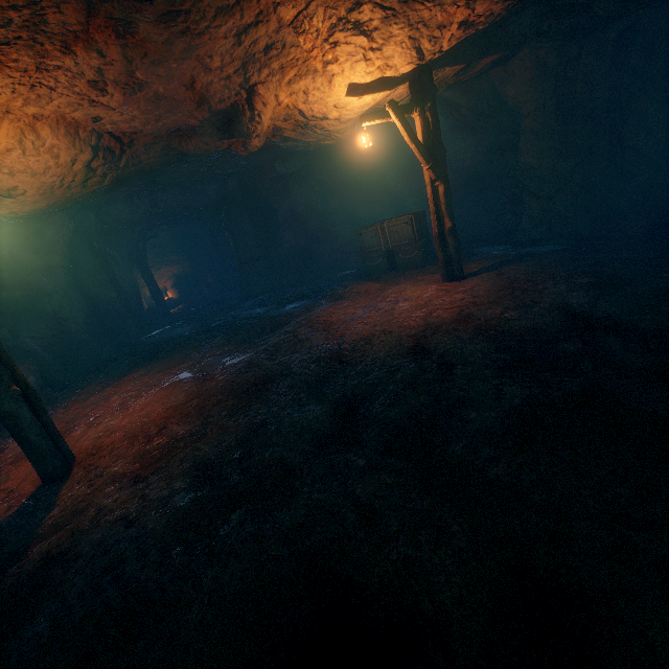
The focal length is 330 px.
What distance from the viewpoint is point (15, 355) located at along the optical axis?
9.66m

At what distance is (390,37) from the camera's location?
5805 millimetres

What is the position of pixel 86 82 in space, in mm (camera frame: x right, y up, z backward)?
(-3783, 3847, -5098)

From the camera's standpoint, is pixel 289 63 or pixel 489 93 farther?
pixel 489 93

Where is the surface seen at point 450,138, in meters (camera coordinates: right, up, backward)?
(4.28, 7.26, -12.40)

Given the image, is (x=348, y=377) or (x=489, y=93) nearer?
(x=348, y=377)

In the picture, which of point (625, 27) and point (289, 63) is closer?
point (289, 63)

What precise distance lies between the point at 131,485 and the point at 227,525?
1.87 m

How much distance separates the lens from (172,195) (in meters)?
13.5

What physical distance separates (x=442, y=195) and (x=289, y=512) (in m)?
7.55

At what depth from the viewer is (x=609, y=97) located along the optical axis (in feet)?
31.5

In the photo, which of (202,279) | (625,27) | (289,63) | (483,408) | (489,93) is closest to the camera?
(483,408)

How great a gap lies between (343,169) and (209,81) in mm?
9059

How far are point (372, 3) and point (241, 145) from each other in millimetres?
4724

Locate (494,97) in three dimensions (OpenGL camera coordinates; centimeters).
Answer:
(495, 730, -1031)

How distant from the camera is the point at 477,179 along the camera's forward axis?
12703 mm

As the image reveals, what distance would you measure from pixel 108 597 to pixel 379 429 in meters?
2.76

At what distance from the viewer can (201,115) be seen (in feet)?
23.2

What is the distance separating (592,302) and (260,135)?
302 inches

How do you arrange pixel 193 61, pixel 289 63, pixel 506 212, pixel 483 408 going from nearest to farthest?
1. pixel 483 408
2. pixel 193 61
3. pixel 289 63
4. pixel 506 212

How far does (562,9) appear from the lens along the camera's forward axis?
7273 millimetres

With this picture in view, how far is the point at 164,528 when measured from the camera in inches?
126

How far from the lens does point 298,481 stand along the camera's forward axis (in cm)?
337
